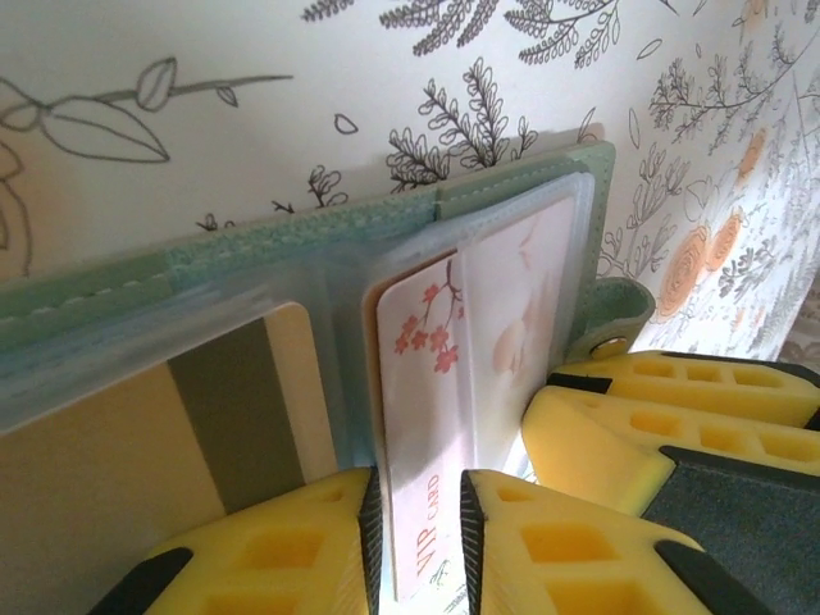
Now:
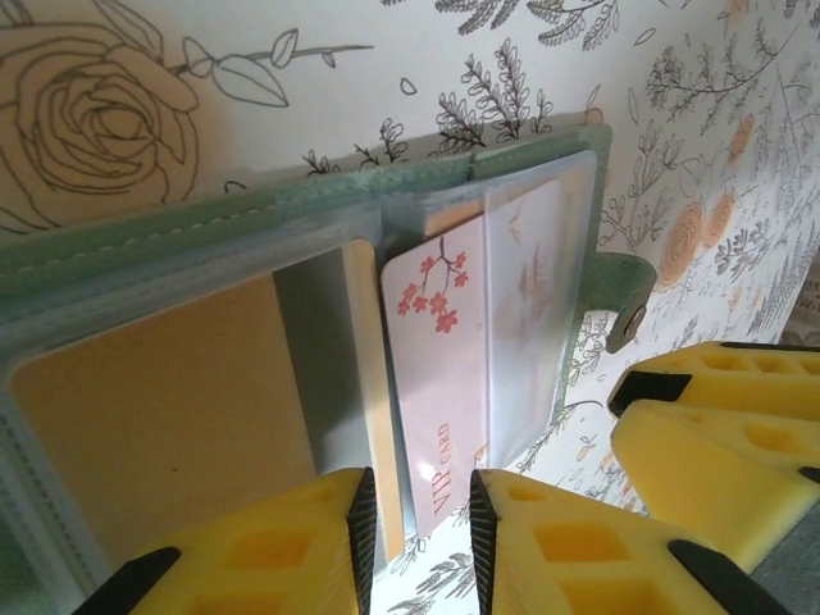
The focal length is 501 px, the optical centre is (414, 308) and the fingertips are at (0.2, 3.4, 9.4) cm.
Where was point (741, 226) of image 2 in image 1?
[747, 245]
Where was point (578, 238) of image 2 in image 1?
[573, 270]
